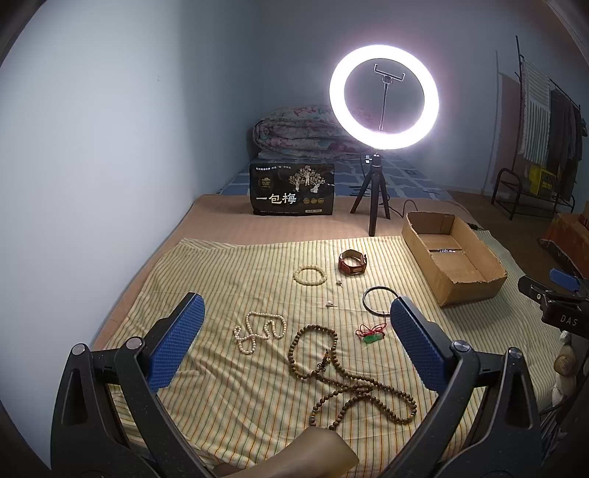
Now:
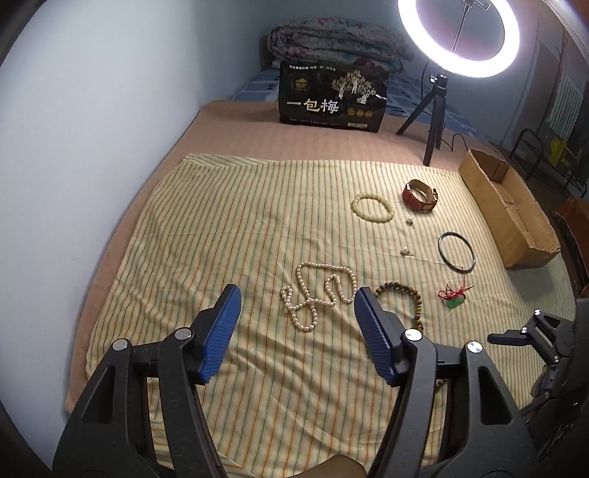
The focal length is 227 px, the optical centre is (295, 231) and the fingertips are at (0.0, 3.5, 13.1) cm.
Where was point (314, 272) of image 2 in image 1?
[257, 318]
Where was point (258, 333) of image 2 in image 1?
[215, 352]
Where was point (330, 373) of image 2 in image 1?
[260, 382]
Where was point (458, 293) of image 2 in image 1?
[374, 331]
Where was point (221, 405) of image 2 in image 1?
[185, 396]
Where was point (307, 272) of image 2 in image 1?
[253, 318]
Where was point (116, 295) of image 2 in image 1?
[126, 326]
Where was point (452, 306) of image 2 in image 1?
[369, 341]
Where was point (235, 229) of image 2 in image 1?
[210, 291]
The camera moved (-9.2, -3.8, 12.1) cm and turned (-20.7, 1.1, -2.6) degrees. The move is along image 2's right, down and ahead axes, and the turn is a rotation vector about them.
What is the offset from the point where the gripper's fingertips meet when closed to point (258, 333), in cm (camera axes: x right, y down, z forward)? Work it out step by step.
Same point in image 1: (215, 352)
Lens distortion: too large to triangulate
Estimated depth ≈ 20.4 cm
Right of the camera ≈ -3.6 cm
Down from the camera ≈ 9.9 cm
Offset = (right, down, depth) - fingertips = (-3.6, 9.9, 20.4) - (0.0, 3.5, 13.1) = (-3.6, 6.4, 7.3) cm
Is that point where the fingertips would close? no
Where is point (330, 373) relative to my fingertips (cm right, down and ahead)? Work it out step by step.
Same point in image 1: (260, 382)
Lens distortion: too large to triangulate
Estimated depth ≈ 18.3 cm
Right of the camera ≈ 3.3 cm
Down from the camera ≈ 13.5 cm
Offset = (right, down, depth) - fingertips = (3.3, 13.5, 18.3) - (0.0, 3.5, 13.1) = (3.3, 10.0, 5.2) cm
Is that point where the fingertips would close? no
